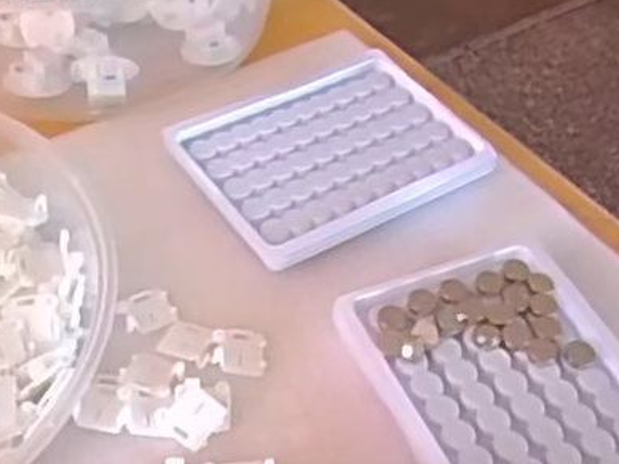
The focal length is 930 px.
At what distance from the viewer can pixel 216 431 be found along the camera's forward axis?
346 mm

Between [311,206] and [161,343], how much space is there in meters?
0.095

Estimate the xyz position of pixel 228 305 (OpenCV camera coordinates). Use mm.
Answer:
(-34, 31, 387)

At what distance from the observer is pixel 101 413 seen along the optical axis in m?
0.341

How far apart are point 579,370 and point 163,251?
179 millimetres

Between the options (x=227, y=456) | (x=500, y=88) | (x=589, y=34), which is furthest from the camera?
(x=589, y=34)

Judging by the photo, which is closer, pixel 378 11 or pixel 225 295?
pixel 225 295

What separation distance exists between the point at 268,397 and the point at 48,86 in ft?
0.703

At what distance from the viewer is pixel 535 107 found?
5.429 feet

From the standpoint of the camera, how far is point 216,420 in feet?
1.140

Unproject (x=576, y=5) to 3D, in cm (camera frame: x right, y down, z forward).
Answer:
(54.3, -46.1, 190.4)

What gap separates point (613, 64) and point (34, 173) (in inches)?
63.64

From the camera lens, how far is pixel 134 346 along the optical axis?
0.366 meters

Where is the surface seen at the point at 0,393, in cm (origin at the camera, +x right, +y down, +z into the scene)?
(-10.9, 5.7, 32.8)

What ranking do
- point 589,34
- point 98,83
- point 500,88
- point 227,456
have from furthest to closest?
point 589,34, point 500,88, point 98,83, point 227,456

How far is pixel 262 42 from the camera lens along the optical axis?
1.708ft

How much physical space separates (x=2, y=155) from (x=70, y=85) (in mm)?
85

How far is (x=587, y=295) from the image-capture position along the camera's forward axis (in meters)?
0.385

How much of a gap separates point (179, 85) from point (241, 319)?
0.526ft

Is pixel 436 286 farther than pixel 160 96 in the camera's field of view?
No

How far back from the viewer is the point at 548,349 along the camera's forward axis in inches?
14.30

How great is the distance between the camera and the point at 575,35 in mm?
1849

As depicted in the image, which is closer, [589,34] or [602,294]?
[602,294]
